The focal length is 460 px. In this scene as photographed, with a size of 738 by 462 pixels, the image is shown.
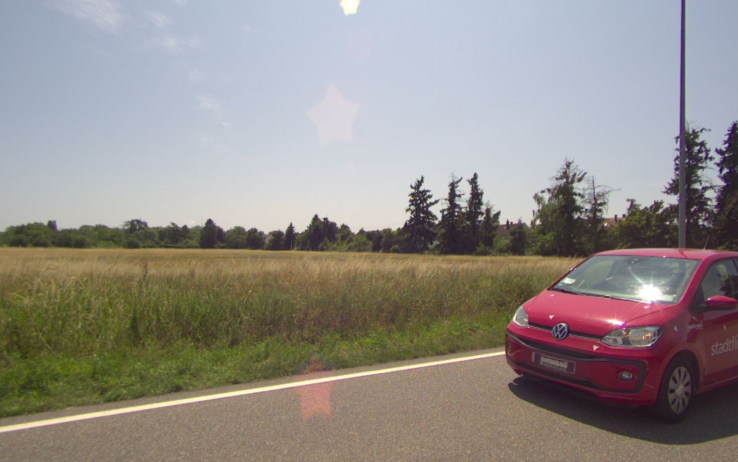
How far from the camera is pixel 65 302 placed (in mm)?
5976

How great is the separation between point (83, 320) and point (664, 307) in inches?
271

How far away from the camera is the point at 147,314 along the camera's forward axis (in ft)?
20.3

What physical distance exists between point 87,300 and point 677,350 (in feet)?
23.0

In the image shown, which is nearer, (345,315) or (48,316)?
(48,316)

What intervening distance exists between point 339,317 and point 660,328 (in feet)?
14.0

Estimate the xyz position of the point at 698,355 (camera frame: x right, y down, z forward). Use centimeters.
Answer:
(301, 109, 442)

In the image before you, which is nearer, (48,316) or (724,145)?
(48,316)

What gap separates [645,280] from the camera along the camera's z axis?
6.46 meters

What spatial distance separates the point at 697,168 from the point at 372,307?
286 feet

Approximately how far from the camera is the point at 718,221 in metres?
79.4

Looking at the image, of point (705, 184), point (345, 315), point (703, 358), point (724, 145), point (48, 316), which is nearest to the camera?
point (703, 358)

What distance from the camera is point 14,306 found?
5.50 meters

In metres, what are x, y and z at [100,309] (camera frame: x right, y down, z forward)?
(-3.71, 1.04, 6.16)

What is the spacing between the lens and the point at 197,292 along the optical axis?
7.46 meters

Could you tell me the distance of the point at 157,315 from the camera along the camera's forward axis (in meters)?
6.28

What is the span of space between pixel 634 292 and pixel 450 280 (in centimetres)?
562

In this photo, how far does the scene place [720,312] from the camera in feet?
15.5

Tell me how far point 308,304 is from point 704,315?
16.9 ft

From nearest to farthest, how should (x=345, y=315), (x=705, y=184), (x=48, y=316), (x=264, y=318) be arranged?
(x=48, y=316)
(x=264, y=318)
(x=345, y=315)
(x=705, y=184)

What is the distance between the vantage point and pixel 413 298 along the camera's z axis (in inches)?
332

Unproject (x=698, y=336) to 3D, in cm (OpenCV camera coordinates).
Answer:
(306, 95, 448)

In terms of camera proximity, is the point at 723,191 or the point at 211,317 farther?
the point at 723,191
